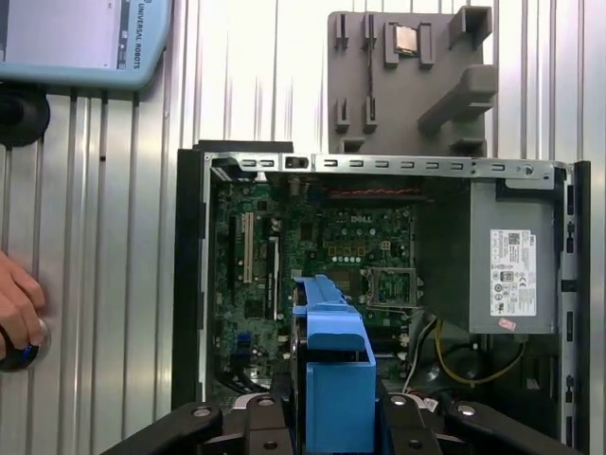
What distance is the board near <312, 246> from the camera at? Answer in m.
0.472 metres
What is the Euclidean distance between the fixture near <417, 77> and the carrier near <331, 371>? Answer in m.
0.474 metres
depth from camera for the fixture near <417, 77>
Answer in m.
0.493 metres
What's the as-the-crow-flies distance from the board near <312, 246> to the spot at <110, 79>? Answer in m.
0.322 metres
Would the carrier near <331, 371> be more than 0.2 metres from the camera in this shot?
Nope
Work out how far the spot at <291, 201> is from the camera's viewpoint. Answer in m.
0.472 metres
